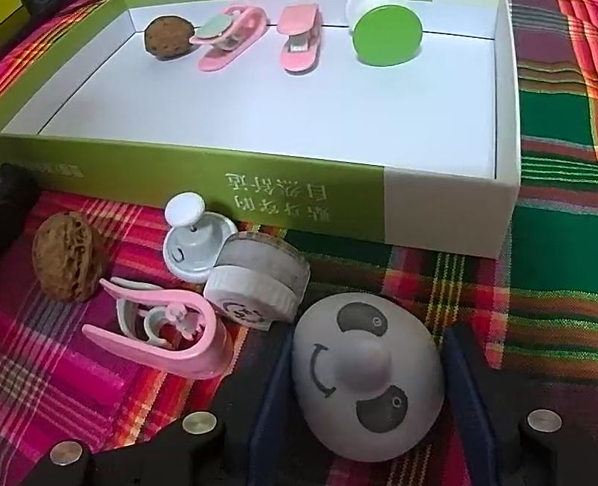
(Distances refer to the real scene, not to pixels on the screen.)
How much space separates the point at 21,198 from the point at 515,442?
0.211 metres

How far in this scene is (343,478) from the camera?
109 mm

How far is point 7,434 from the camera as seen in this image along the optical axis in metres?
0.127

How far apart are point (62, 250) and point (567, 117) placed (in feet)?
0.684

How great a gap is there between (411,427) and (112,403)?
9.1cm

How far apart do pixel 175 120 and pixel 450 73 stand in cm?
13.4

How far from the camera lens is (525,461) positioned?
6.7 cm

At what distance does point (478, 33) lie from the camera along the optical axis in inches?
8.38

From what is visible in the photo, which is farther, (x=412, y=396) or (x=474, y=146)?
(x=474, y=146)

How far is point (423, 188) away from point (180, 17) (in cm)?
19.3

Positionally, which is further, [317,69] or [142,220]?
[317,69]

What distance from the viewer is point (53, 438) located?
0.126 m

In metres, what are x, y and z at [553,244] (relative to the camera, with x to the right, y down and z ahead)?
(0.085, 0.001, 0.137)

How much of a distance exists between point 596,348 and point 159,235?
0.507ft

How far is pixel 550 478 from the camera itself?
60 mm

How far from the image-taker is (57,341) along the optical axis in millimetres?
148

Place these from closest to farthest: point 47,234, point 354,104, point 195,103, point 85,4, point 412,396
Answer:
point 412,396, point 47,234, point 354,104, point 195,103, point 85,4

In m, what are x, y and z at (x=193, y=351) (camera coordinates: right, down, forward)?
(-0.029, 0.029, 0.119)

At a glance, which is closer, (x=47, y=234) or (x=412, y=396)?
(x=412, y=396)

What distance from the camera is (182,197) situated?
133mm

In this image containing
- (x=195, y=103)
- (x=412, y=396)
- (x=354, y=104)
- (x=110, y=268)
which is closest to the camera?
(x=412, y=396)

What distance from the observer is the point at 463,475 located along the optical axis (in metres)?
0.102

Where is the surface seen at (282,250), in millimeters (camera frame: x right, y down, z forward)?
(-5, 2, 126)
